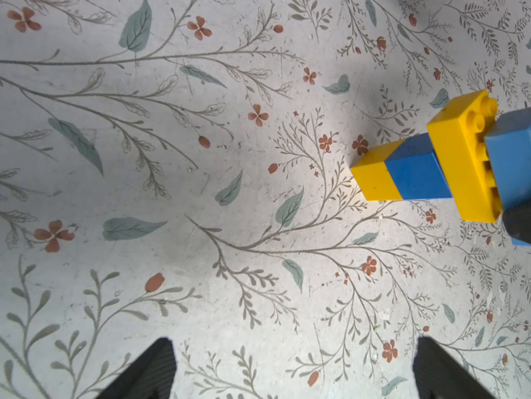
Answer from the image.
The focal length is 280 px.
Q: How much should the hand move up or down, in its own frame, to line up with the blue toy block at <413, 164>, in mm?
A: up by 24
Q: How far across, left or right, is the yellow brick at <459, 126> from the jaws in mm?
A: right by 76
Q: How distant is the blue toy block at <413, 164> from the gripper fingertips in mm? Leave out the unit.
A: 129
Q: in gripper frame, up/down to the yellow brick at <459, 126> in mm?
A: up by 57
